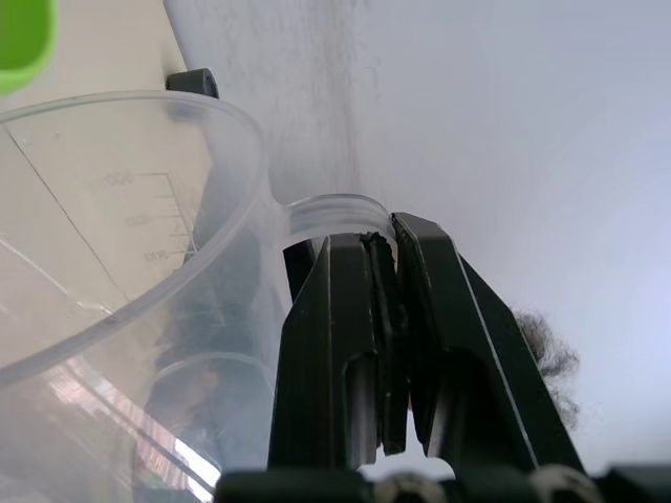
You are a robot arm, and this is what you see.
What's the distance from my viewpoint to point column 173, row 78?
589 millimetres
In this picture, how far from the camera is point column 340, row 304?
64 millimetres
So how far away from us is point column 269, row 69 in this picture?
659 millimetres
How much distance separates the camera from point column 427, row 390?
63 millimetres
